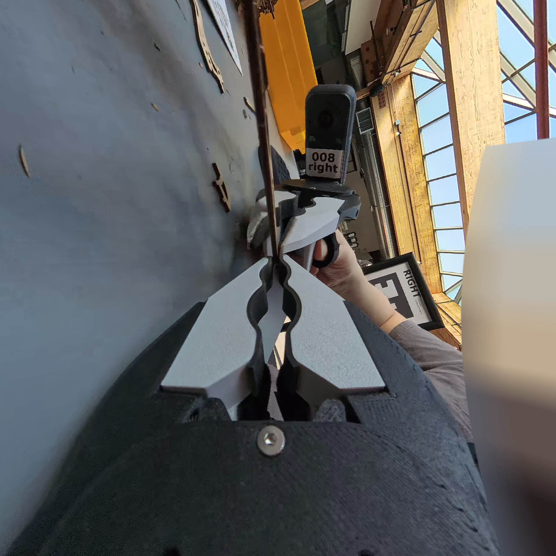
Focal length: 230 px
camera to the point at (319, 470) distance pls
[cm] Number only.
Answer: 4.6
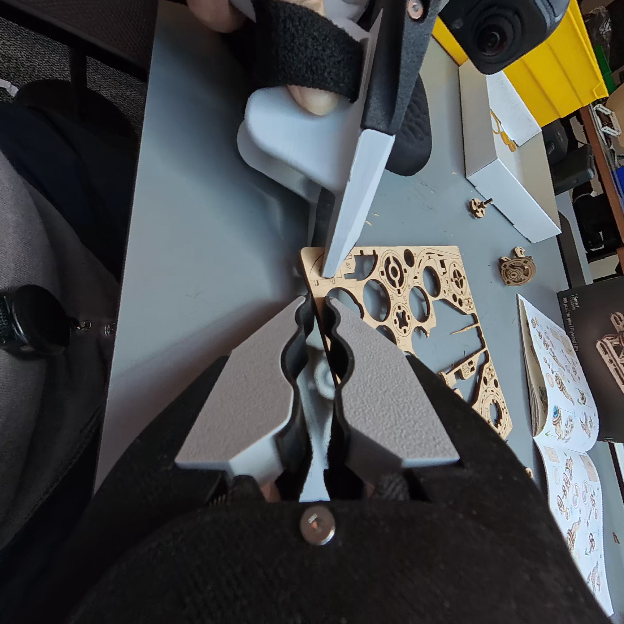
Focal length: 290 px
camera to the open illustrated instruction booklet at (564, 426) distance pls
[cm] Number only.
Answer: 27.9
